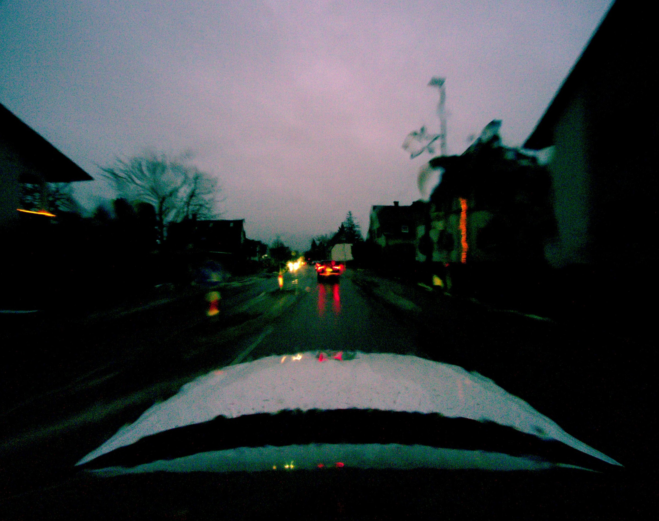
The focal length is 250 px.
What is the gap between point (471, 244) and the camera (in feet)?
55.5

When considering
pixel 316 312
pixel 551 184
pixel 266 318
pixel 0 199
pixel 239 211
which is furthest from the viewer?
pixel 0 199

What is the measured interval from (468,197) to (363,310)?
13.9 metres

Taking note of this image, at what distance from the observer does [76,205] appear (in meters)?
24.8

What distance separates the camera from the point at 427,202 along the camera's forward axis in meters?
22.5

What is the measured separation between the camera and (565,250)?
32.0ft

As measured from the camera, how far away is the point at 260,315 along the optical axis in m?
6.52

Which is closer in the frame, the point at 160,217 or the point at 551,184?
the point at 551,184

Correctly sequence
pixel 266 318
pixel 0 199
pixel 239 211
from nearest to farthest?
pixel 239 211 < pixel 266 318 < pixel 0 199

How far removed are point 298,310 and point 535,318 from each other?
5933mm

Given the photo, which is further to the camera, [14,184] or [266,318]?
[14,184]

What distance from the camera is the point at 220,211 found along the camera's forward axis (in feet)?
71.1

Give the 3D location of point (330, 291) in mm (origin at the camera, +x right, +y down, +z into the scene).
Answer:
(-288, 2482, 18809)

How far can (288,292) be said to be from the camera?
11.7 meters

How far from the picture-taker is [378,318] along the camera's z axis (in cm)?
665

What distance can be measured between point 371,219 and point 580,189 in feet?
111

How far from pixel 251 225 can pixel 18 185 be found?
52.0 ft

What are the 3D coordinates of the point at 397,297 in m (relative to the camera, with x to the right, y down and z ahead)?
(2.50, 1.51, 9.71)

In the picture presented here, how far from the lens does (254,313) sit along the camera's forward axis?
6621 millimetres

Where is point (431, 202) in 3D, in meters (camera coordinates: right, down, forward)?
(8.57, -4.93, 21.75)

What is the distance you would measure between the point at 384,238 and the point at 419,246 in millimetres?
12866

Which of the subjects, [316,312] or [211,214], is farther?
[211,214]

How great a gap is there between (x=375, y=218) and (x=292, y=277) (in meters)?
31.6
